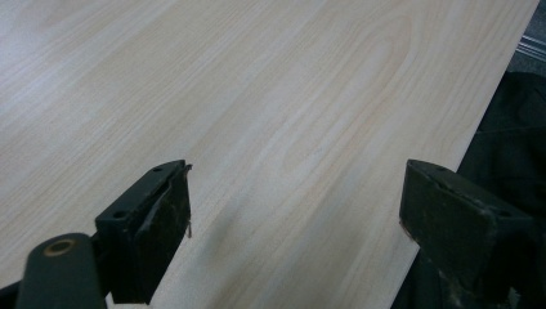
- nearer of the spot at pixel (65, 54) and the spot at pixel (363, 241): the spot at pixel (363, 241)
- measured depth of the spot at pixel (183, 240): 12.2 centimetres
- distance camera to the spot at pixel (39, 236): 12.3 centimetres
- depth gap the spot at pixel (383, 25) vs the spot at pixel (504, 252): 11.0 centimetres
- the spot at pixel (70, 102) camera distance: 15.0 centimetres
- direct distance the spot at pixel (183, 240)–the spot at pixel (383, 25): 16.5 centimetres
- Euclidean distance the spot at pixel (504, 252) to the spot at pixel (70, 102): 19.0 centimetres
